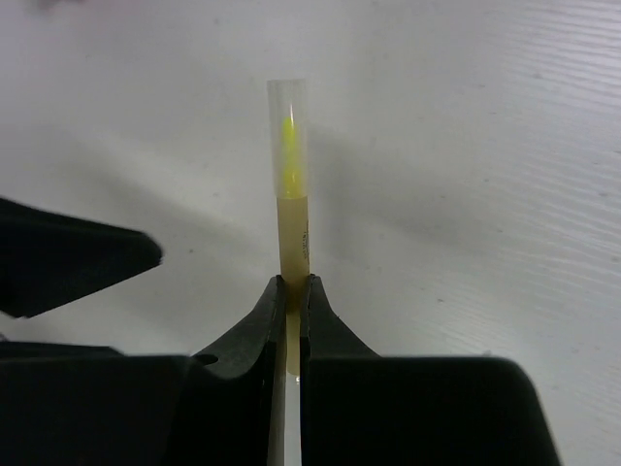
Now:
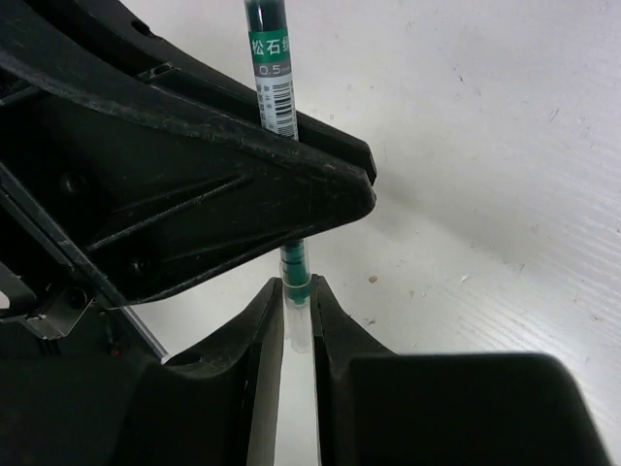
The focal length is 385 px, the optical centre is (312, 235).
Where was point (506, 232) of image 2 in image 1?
[362, 241]
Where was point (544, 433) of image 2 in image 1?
on the gripper
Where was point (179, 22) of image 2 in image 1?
[52, 93]
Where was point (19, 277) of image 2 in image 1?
out of view
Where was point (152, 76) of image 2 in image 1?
moved
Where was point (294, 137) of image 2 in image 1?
moved
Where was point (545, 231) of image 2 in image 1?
[390, 235]
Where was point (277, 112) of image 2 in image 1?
moved
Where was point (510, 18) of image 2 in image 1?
[325, 68]
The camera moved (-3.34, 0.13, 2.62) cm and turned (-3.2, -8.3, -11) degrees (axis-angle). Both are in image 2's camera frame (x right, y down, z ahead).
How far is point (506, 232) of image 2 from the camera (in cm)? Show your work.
Match in image 1: (362, 241)
Lens distortion: small
Without the rotation = (362, 241) rotated by (3.2, 8.3, 11) degrees = (420, 235)
Disparity in x = 420 - 506 = -86 px
Pixels from centre = 420 - 312 = 108 px
Depth = (focal length * move right - pixels from centre * move ahead) / disparity = (385 * (-3.34) - 108 * 2.62) / (-86) = (-1285.9 - 282.96) / (-86) = -1568.86 / (-86) = 18.2 cm
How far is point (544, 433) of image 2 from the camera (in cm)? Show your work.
Match in image 1: it moves with the camera, so can't triangulate
Estimated depth ~ 2.9 cm
